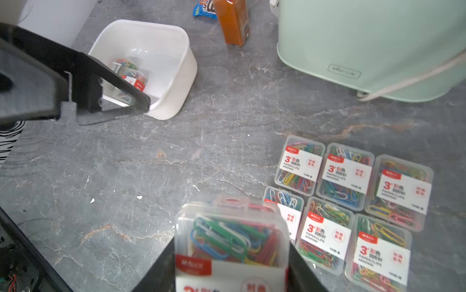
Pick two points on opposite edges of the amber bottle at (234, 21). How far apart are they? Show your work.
Physical size ≈ 5.2 cm
Edges: (220, 23), (248, 21)
Size in the image = sqrt((248 - 220)^2 + (23 - 21)^2) = 28 px
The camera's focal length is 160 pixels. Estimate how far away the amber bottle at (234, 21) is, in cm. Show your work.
Depth = focal length * physical size / size in the image = 160 * 5.2 / 28 = 29.7 cm
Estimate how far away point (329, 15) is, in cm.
17.6
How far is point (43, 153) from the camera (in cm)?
41.6
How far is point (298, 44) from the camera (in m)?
0.228
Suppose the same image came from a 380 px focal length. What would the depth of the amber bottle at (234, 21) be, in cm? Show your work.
Depth = focal length * physical size / size in the image = 380 * 5.2 / 28 = 70.6 cm
